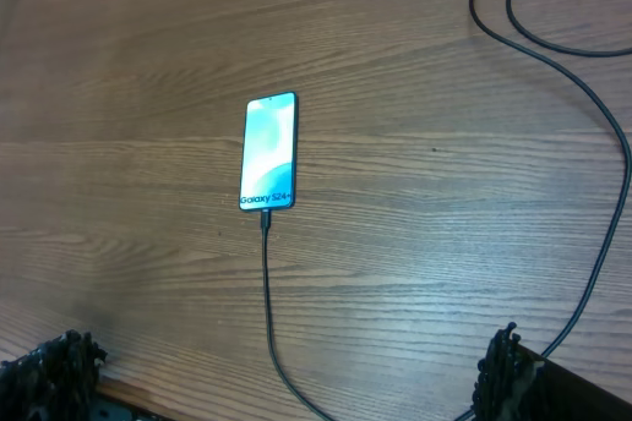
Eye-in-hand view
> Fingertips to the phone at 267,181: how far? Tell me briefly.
roughly 0.415 metres
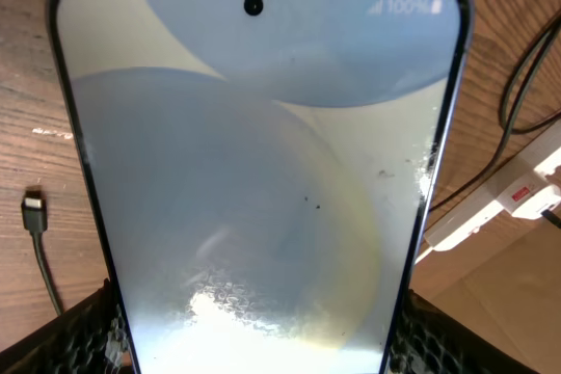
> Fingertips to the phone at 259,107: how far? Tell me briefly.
roughly 0.058 metres
